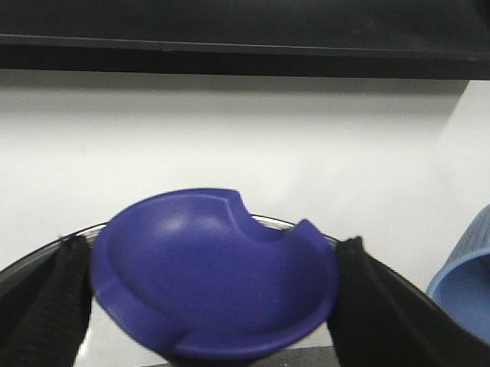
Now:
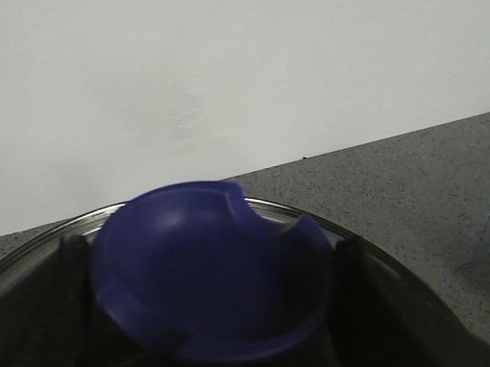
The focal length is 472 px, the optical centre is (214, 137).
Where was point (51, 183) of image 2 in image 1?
hidden
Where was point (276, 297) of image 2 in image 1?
moved
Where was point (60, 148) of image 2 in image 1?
hidden
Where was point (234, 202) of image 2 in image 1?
moved
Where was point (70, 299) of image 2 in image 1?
on the gripper
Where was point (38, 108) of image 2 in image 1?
hidden
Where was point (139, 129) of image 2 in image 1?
hidden
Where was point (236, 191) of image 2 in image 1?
moved
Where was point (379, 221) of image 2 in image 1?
out of view
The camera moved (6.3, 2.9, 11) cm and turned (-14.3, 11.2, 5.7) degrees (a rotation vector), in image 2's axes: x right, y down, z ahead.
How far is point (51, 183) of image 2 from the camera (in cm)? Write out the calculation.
In image 1: hidden, so can't triangulate
Estimated depth ≈ 39.3 cm
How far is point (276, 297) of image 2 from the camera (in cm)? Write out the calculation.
In image 1: it moved, so can't triangulate
Estimated depth ≈ 12.0 cm
